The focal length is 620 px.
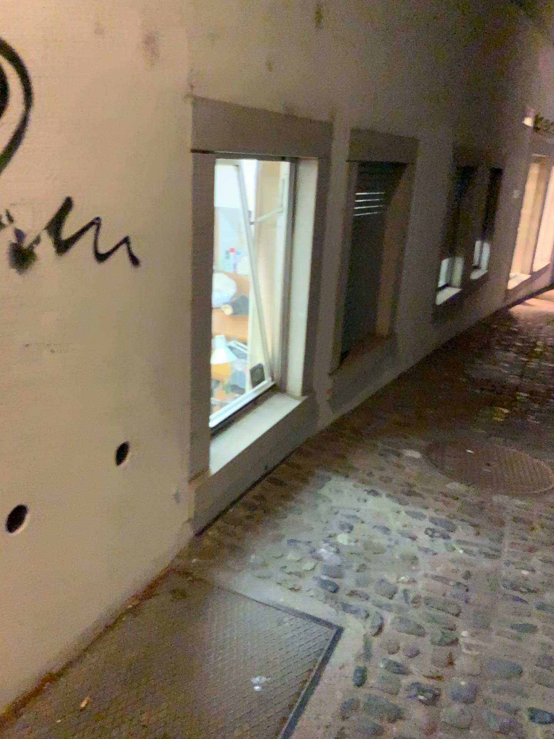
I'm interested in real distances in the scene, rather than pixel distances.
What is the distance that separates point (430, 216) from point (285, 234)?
2181 millimetres

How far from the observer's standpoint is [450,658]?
1.88 metres

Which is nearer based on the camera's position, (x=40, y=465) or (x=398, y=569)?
(x=40, y=465)

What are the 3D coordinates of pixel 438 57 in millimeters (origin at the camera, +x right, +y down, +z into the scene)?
(1148, -2142, 4348)

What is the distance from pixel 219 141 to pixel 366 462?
186 cm

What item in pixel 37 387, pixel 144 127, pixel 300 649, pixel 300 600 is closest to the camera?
pixel 37 387

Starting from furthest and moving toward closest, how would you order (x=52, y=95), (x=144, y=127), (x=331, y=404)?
(x=331, y=404), (x=144, y=127), (x=52, y=95)

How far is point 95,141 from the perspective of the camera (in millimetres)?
1518

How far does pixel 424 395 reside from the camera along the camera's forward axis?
4.42m

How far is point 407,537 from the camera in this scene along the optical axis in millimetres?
2561

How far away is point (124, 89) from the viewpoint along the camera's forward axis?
5.19ft

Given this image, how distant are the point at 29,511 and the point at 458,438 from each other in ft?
9.19

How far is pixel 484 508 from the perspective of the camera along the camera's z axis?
288cm

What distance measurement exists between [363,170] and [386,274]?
2.91 feet

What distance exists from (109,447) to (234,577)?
2.30 feet

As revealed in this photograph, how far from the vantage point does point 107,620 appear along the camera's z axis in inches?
74.1

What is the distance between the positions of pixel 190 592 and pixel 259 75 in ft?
6.00

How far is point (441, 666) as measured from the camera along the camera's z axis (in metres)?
1.84

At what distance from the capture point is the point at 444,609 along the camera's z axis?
6.93 ft

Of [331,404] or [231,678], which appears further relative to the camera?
[331,404]

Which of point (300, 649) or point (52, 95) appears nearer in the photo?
point (52, 95)

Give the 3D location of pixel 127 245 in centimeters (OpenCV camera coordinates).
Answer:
(-41, -32, 171)

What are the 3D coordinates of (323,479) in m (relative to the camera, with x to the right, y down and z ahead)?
(0.23, 0.57, 2.99)
